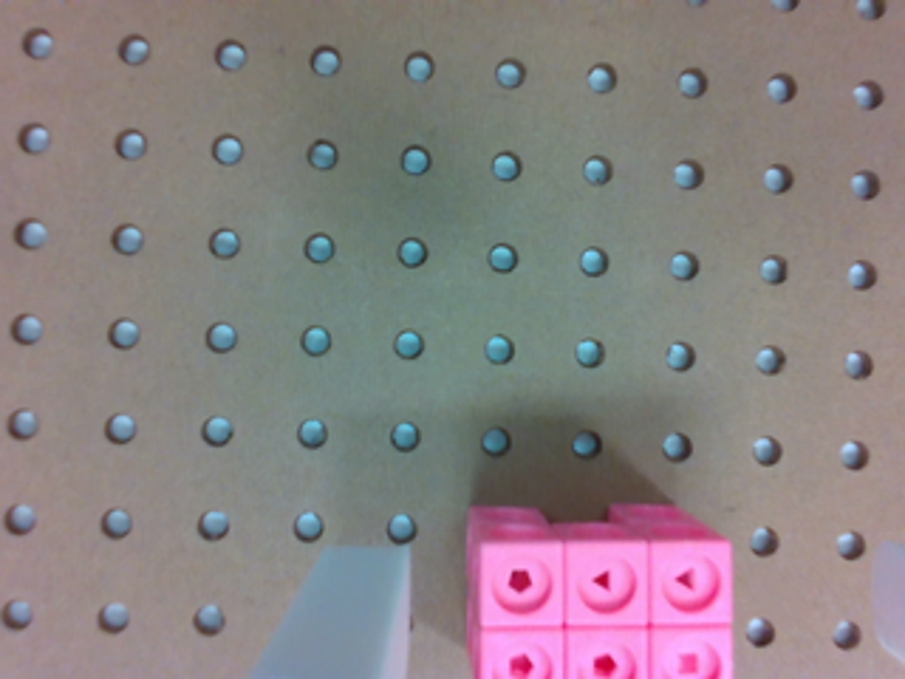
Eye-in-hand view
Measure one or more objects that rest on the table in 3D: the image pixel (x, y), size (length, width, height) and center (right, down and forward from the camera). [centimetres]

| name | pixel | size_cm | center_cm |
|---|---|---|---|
| pink plastic block | [620, 513] | [2.0, 0.3, 1.6] | [5.2, 4.6, 23.3] |

